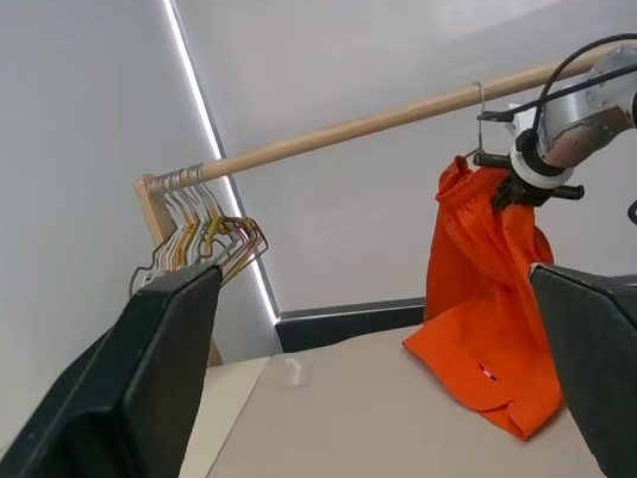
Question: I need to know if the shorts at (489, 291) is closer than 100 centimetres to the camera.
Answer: yes

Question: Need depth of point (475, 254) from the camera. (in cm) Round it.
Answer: Roughly 59 centimetres from the viewpoint.

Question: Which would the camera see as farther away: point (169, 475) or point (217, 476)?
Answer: Point (217, 476) is further.

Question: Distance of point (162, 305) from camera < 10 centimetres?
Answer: yes

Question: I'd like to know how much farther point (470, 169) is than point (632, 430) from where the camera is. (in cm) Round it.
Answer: Something like 52 centimetres.

